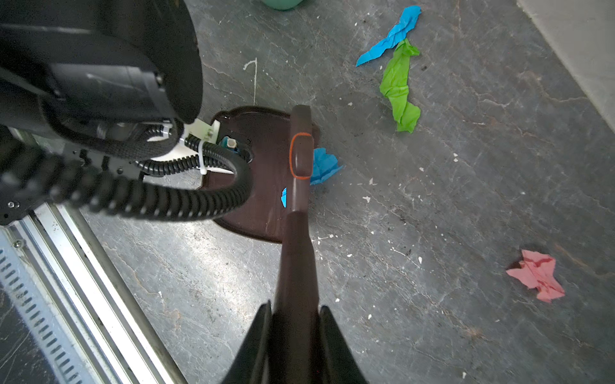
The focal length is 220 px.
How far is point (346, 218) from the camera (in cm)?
31.2
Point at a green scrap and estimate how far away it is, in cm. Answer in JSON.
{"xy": [394, 87], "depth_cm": 30.7}
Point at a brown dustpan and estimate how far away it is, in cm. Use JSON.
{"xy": [259, 127], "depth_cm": 30.9}
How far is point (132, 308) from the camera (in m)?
0.308
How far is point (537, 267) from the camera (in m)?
0.295
